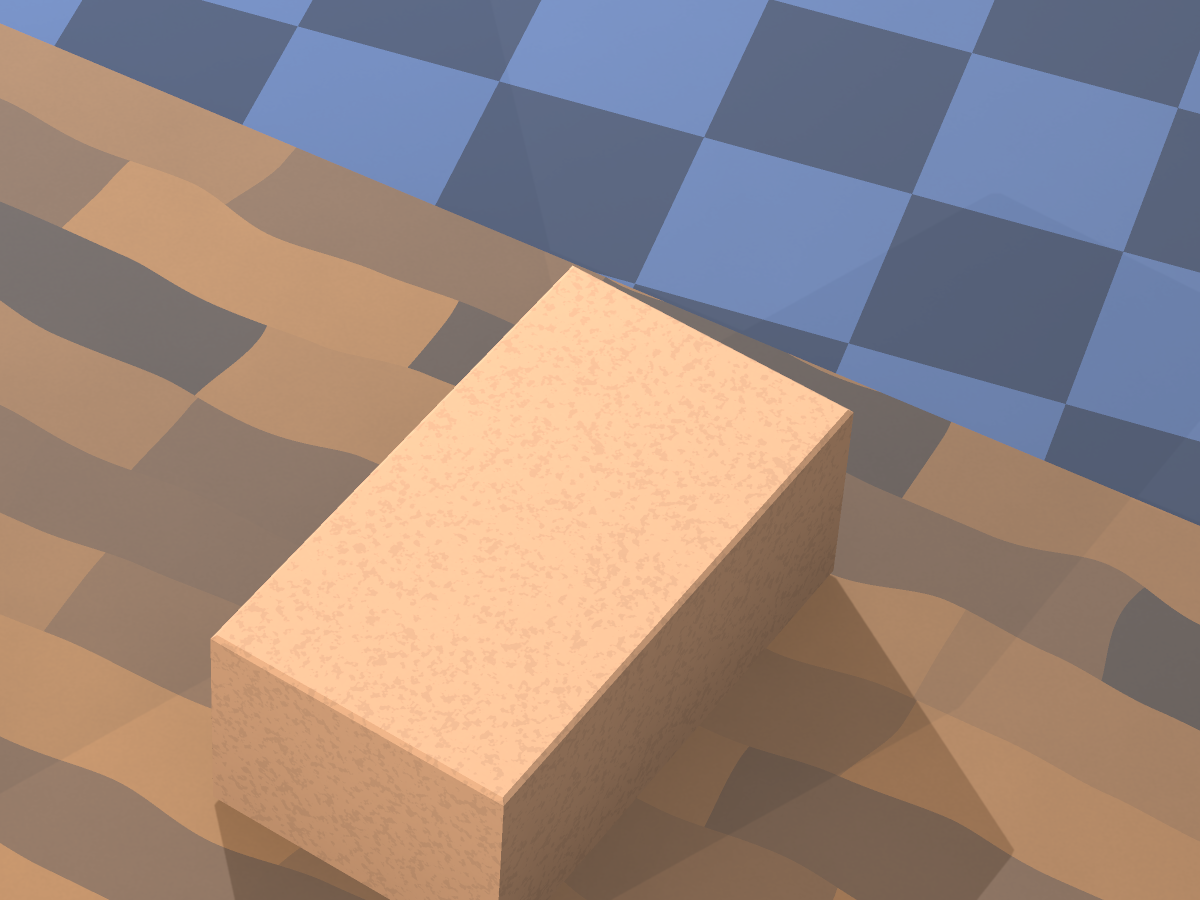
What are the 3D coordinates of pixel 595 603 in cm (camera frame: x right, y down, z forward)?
(-0.1, 2.6, 82.4)

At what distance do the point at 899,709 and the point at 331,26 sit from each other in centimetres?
20.0

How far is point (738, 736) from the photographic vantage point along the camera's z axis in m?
0.863

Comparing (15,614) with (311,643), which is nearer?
(311,643)

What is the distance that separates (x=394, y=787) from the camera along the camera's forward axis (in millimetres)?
812

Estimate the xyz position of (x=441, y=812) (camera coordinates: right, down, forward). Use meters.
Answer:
(-0.026, 0.059, 0.808)

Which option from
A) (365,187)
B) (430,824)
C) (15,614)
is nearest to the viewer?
(430,824)

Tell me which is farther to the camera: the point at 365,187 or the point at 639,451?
the point at 365,187

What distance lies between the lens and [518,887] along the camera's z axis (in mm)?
821

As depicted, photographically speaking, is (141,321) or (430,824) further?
(141,321)

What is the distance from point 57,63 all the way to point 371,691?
0.207m

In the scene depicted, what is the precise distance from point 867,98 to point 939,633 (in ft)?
0.449

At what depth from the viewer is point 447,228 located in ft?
3.091

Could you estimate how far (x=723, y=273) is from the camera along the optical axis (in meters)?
0.939

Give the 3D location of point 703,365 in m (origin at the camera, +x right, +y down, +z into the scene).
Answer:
(0.018, -0.015, 0.862)

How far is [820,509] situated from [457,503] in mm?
69

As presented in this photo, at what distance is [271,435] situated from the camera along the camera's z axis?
2.969ft

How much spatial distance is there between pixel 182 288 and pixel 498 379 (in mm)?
95

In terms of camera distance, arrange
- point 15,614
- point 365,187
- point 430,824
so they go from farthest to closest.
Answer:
1. point 365,187
2. point 15,614
3. point 430,824

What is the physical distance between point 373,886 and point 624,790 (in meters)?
0.046

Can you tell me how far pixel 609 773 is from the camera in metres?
0.834

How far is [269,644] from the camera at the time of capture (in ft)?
2.675

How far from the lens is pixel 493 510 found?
0.837m
